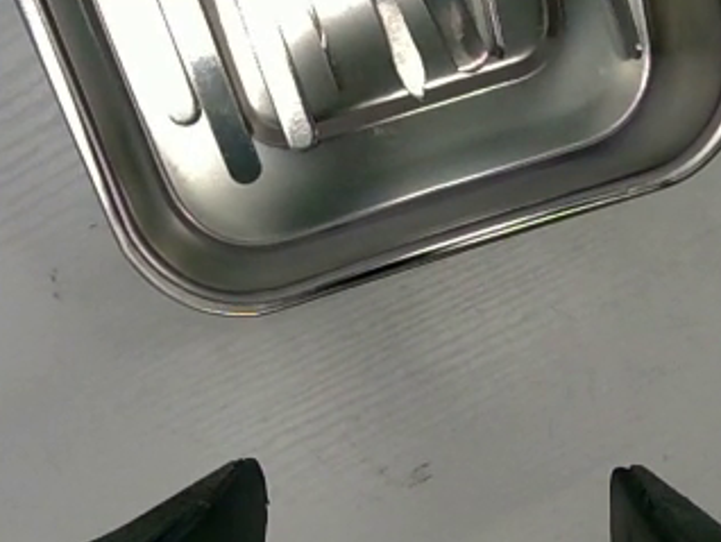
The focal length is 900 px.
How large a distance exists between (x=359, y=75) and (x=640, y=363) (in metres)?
0.12

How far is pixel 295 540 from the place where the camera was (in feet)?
0.93

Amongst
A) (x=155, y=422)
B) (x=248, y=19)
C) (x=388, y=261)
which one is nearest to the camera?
(x=388, y=261)

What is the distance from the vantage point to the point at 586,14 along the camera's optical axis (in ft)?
0.83

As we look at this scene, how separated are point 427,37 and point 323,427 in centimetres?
11.8

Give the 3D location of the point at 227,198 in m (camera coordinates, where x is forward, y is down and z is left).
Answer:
(0.259, -0.019, 0.036)

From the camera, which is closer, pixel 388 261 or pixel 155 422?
pixel 388 261

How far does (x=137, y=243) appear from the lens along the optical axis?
215 millimetres

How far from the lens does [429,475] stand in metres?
0.28

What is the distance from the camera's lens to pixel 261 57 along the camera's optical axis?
249 mm

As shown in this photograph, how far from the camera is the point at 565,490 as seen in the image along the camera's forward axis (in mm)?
285

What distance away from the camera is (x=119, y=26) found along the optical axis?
0.25 m

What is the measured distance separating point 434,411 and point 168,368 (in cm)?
8.0

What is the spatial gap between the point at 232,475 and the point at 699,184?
186 mm

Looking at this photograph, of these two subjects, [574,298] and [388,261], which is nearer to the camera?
[388,261]

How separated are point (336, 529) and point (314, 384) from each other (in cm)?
5.0

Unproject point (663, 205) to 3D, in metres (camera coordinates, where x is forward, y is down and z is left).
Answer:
(0.265, -0.020, -0.092)

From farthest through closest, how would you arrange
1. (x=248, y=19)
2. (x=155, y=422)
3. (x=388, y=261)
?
(x=155, y=422), (x=248, y=19), (x=388, y=261)

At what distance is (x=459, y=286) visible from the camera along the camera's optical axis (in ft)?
0.88

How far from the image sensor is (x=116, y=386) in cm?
26.9

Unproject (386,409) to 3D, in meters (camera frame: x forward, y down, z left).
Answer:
(0.275, 0.043, -0.008)

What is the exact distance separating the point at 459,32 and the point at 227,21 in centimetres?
6.1

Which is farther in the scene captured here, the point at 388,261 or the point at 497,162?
the point at 497,162
